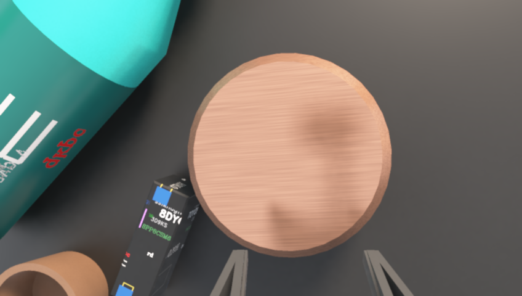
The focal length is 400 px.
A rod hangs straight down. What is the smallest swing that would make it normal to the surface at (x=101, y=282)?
83 deg
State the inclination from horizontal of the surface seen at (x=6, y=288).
84 deg
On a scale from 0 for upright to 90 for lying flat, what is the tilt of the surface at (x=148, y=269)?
90 deg
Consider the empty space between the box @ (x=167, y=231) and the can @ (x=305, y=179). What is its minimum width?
0.005 m
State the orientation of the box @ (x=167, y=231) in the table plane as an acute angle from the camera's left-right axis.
68 deg
